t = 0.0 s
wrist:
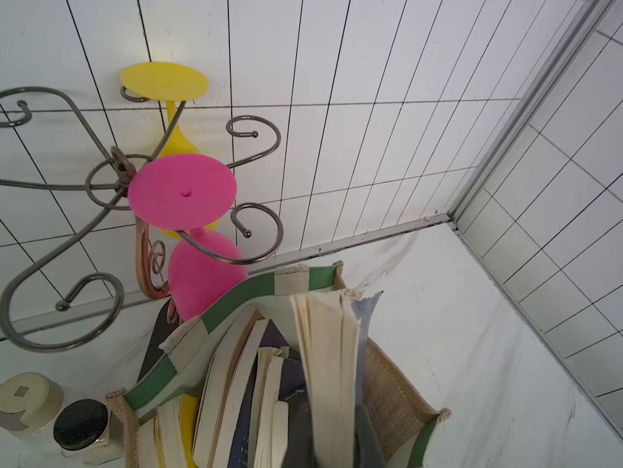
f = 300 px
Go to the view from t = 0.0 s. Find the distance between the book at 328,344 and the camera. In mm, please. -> About 70 millimeters
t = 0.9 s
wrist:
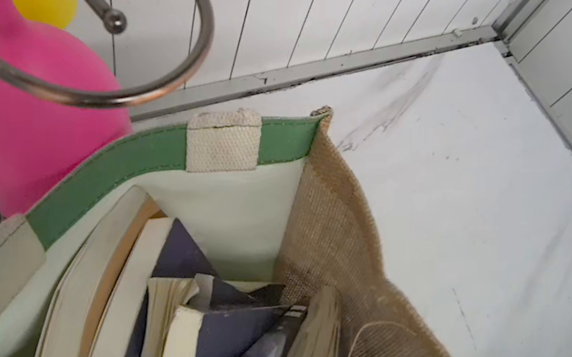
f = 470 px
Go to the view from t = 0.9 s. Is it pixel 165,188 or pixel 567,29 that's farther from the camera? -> Pixel 567,29
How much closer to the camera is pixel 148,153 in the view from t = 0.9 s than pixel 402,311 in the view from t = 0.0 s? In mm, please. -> 363 millimeters
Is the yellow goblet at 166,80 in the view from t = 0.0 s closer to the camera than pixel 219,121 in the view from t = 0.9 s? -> No
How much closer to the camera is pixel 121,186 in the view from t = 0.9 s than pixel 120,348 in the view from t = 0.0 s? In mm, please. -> 240 millimeters
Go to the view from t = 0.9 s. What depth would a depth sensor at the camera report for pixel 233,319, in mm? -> About 223 millimeters
